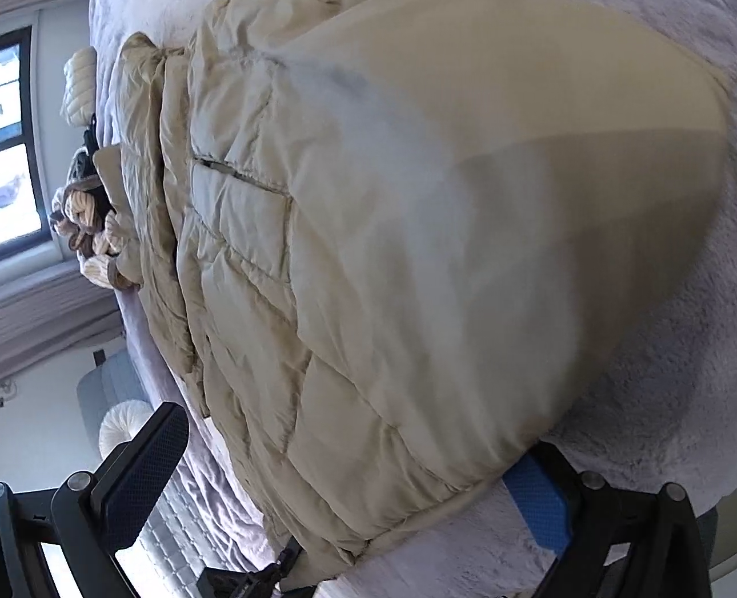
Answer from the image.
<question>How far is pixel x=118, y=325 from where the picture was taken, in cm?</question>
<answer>195 centimetres.</answer>
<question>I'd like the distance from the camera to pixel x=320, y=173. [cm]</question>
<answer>9 centimetres.</answer>
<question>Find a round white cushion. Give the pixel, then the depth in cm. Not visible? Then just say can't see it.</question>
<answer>x=121, y=424, 115 centimetres</answer>
